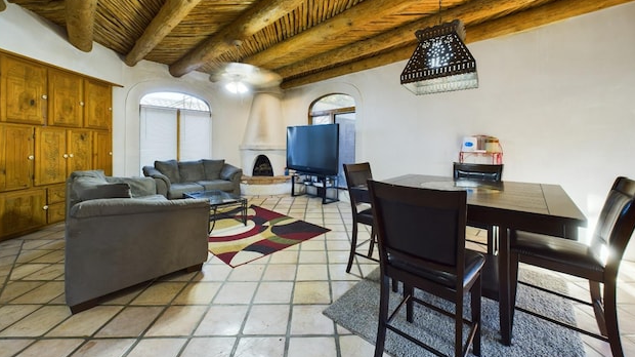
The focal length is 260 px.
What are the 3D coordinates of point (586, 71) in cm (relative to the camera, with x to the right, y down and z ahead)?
(296, -118, 283)

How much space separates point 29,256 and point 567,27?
20.5 feet

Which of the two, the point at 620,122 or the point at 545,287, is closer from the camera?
the point at 545,287

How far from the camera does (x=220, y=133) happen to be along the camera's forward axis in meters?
6.13

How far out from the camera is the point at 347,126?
5.45 meters

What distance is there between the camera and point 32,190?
336cm

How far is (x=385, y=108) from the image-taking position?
453cm

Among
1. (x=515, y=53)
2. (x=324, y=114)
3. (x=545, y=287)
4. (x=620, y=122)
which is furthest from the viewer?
(x=324, y=114)

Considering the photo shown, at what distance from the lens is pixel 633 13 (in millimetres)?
2583

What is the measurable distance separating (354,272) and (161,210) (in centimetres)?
171

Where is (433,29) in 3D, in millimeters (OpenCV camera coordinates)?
(880, -1129, 1951)

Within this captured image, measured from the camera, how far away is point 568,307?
1846 mm

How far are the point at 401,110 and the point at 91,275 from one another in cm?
430

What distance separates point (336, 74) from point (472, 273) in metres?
4.65

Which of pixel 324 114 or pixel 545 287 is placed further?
pixel 324 114

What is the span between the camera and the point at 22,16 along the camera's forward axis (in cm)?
309

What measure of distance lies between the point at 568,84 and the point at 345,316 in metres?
3.54

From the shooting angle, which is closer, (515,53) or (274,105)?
(515,53)

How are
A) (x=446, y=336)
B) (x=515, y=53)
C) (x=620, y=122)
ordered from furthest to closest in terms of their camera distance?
1. (x=515, y=53)
2. (x=620, y=122)
3. (x=446, y=336)

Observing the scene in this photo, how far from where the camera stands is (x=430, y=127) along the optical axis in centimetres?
400

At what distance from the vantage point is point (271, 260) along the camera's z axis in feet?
8.69

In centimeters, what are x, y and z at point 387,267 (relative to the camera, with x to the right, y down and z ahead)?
(37, 47, 138)

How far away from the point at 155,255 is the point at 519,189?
2.89 metres
